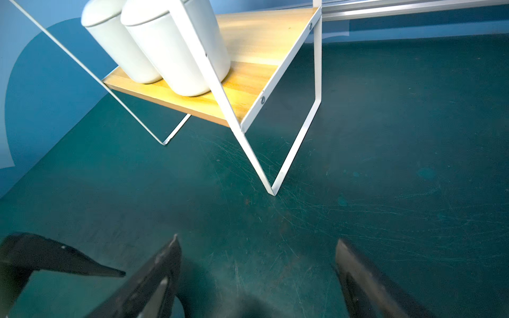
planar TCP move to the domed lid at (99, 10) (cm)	left: 16.4, up: 12.9
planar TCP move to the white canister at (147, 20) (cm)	left: 8.5, up: 11.2
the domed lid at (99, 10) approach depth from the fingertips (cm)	16.5
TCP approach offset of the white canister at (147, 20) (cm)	10.5
